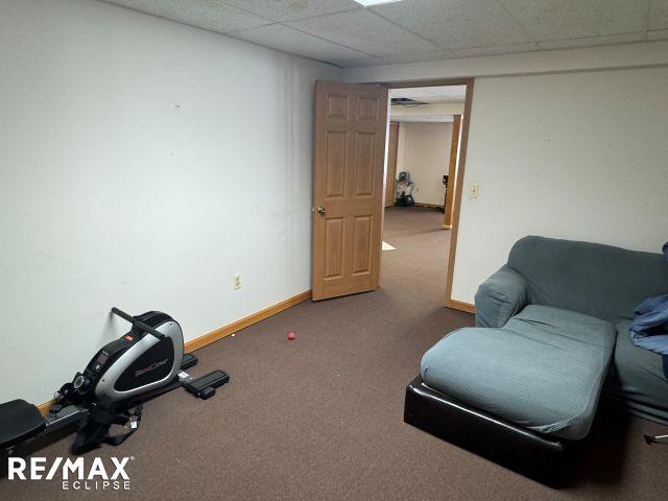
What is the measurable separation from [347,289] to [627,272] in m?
2.31

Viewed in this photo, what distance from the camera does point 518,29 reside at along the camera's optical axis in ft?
8.09

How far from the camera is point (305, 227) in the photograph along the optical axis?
3.88 metres

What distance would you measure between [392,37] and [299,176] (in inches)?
56.4

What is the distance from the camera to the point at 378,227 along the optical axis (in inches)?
163

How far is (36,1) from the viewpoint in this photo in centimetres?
192

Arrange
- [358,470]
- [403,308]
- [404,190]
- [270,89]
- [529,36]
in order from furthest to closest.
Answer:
[404,190]
[403,308]
[270,89]
[529,36]
[358,470]

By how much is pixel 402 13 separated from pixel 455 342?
1.81 metres

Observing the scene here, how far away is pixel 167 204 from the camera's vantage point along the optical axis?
268cm

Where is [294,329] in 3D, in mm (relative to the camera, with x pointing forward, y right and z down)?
(3363, -322, 647)

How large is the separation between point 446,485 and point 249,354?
1.60 metres

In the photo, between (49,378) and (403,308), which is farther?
(403,308)

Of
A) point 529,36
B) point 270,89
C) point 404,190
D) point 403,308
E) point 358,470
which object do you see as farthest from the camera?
point 404,190

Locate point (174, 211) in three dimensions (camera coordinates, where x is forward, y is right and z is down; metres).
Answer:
(2.73, -1.06, -0.26)

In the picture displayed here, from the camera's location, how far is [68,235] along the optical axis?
2205mm

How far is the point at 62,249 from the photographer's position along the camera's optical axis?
2191mm

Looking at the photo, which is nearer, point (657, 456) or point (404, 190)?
point (657, 456)

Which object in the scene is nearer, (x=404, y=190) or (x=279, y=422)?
(x=279, y=422)

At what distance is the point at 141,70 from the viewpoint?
2.39 meters

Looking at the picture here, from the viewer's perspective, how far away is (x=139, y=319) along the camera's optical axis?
7.80ft

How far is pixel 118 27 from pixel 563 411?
292 cm

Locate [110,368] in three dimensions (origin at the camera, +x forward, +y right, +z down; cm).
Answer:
(214, -117, 62)

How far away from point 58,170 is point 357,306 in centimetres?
258
